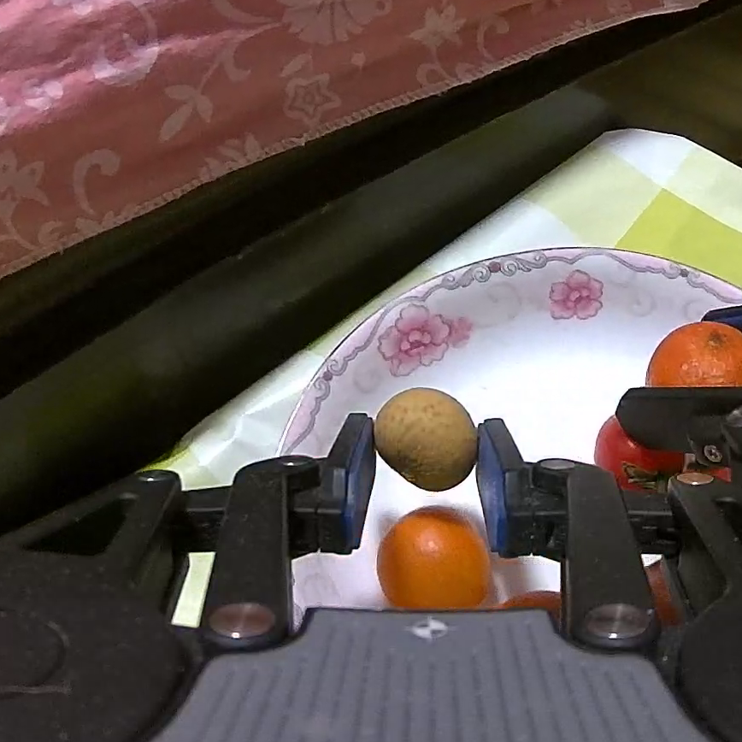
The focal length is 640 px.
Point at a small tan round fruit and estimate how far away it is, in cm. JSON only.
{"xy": [426, 438], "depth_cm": 14.0}
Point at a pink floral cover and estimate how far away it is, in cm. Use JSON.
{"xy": [167, 15], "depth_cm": 16.1}
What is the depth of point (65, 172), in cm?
15.7
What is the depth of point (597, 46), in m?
0.279
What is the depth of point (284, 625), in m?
0.060
